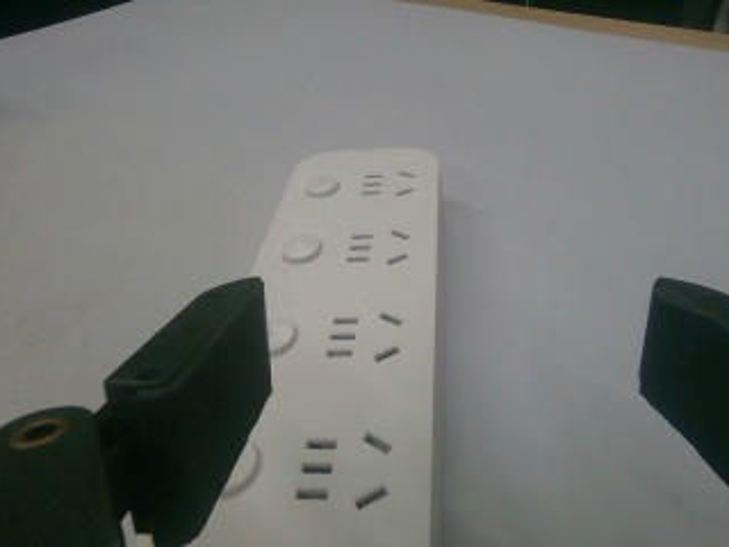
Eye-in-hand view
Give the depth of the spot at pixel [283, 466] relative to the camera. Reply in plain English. From the viewpoint of this photo, the spot at pixel [283, 466] is 4.9 inches away.
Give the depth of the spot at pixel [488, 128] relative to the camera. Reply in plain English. From the viewpoint of this photo, the spot at pixel [488, 128] is 11.9 inches away.
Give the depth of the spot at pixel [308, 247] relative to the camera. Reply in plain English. From the viewpoint of this photo, the spot at pixel [308, 247] is 7.1 inches away.
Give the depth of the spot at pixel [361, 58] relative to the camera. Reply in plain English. From the viewpoint of this photo, the spot at pixel [361, 58] is 16.1 inches away.
